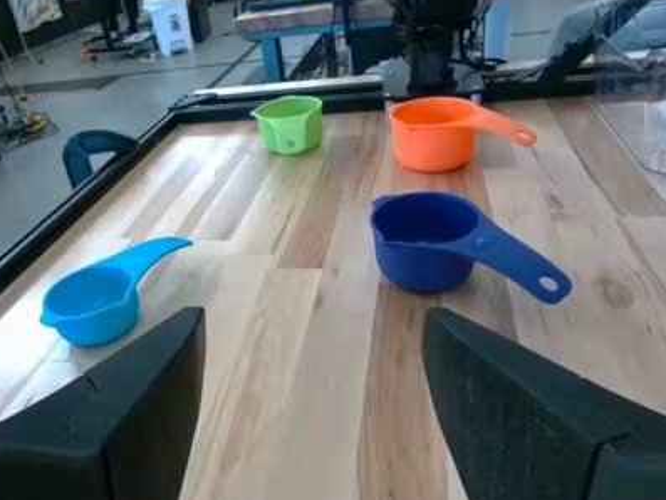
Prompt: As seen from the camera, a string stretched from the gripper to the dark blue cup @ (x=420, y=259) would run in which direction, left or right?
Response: right

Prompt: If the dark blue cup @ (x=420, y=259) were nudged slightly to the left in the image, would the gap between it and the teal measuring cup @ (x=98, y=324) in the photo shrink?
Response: yes

